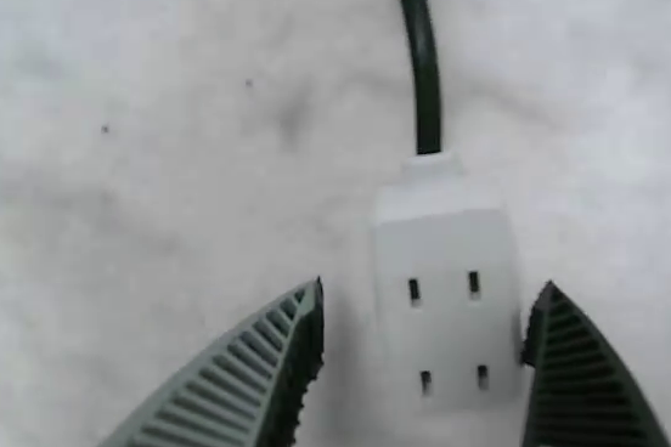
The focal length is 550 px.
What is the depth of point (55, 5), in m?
0.12
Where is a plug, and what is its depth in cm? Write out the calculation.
Pixel: (446, 277)
Edges: (435, 155), (457, 408)
Apparent size = √((457 − 435)² + (408 − 155)²) = 254 px
Physical size ≈ 5.5 cm
Distance = focal length × physical size / apparent size = 550 × 5.5 / 254 = 11.9 cm
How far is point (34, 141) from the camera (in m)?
0.13
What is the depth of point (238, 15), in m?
0.11
